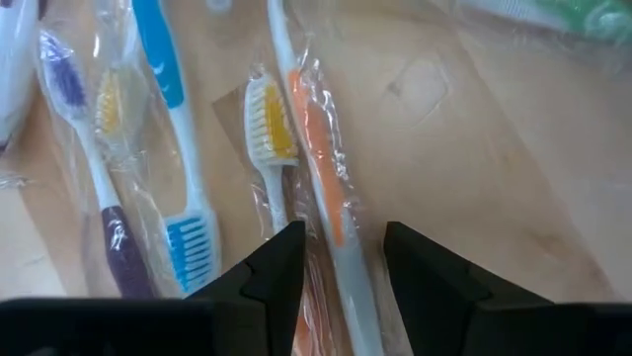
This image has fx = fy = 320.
Prompt: In the unaltered camera image, is the handle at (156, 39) to the left or right of the gripper?
Response: left

Prompt: Which side of the photo is the handle on, left or right?
Response: left

